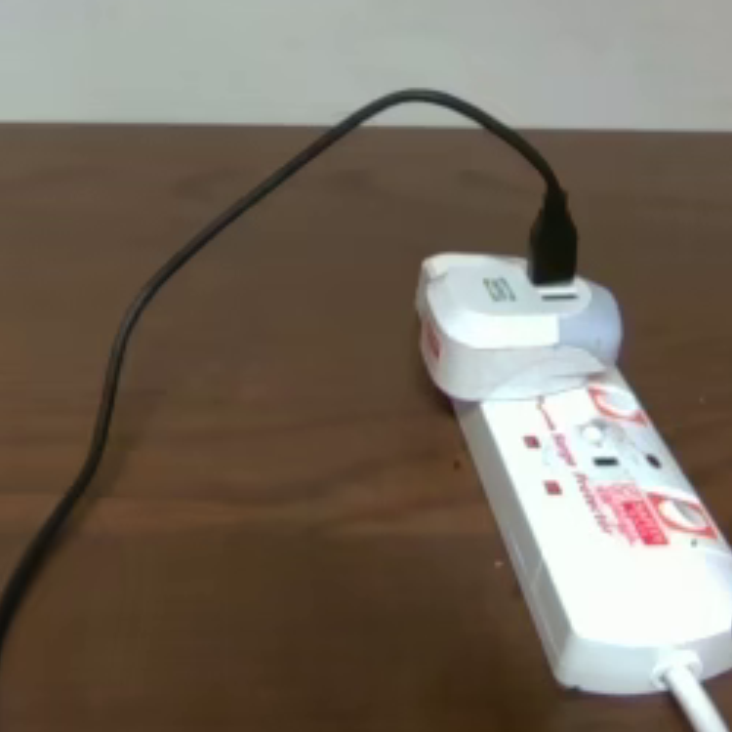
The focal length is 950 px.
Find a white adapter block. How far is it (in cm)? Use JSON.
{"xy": [628, 566], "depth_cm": 28.2}
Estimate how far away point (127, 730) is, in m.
0.261
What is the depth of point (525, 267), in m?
0.359
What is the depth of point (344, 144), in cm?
59.9
